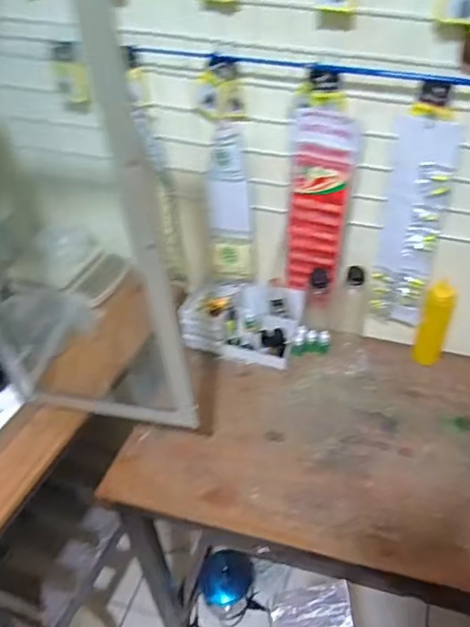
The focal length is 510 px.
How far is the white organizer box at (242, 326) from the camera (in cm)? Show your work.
Opposite edges: (180, 325), (299, 325)
Actual size ≈ 25.3 cm
Size in pixels = 299 - 180 = 119 px
Distance = focal length × actual size / size in pixels = 510 × 25.3 / 119 = 108.4 cm
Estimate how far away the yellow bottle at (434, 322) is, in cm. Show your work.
Opposite edges: (446, 278), (422, 365)
Actual size ≈ 18.2 cm
Size in pixels = √((446 - 422)² + (365 - 278)²) = 90 px
Distance = focal length × actual size / size in pixels = 510 × 18.2 / 90 = 103.1 cm
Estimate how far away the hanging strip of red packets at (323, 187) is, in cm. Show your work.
Opposite edges: (318, 108), (305, 287)
Actual size ≈ 32.9 cm
Size in pixels = √((318 - 305)² + (287 - 108)²) = 179 px
Distance = focal length × actual size / size in pixels = 510 × 32.9 / 179 = 93.7 cm
